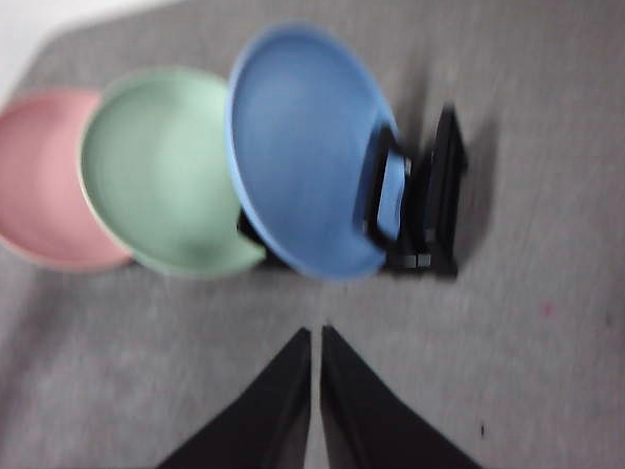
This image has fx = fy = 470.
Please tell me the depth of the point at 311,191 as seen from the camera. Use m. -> About 0.371 m
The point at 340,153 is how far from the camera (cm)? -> About 39.9 cm
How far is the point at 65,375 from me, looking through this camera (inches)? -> About 19.8 in
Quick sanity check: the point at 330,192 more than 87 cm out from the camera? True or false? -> False
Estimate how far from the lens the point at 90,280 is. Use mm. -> About 559 mm
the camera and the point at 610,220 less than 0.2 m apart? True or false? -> False
